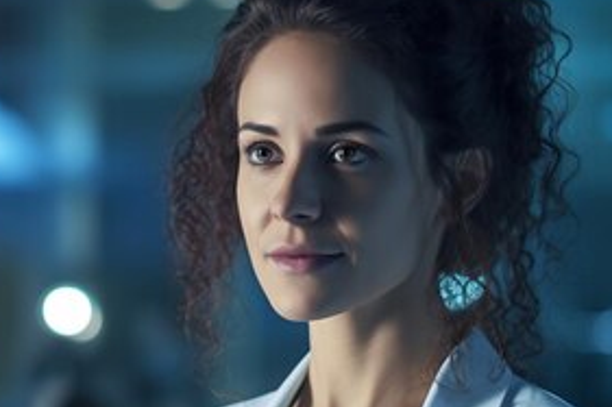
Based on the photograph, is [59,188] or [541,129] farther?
[59,188]

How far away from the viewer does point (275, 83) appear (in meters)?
1.82

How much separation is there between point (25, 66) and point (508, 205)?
10.8 m

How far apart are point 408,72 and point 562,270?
381mm

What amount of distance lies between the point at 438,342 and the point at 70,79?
10.7 metres

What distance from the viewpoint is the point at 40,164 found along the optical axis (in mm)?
12969

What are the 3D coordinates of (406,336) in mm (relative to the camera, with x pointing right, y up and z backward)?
(108, -144, -1834)

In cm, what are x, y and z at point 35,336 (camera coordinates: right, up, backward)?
(-203, -100, -1271)

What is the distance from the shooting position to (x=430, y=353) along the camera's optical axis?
185cm

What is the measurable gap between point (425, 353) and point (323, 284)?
170mm

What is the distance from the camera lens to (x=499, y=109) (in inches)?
74.9

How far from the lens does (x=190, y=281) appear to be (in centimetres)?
215

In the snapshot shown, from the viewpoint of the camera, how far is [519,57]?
1910 millimetres

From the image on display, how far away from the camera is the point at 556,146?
6.38 feet

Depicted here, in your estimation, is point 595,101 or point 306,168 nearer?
point 306,168

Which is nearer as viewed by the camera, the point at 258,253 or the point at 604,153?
the point at 258,253

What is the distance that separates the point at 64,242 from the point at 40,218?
42 centimetres

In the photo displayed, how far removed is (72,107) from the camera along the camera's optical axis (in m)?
12.5

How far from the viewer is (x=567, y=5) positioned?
10872 mm

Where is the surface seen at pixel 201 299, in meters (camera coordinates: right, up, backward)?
(-0.13, -0.12, -2.15)

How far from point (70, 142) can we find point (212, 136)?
10662 millimetres
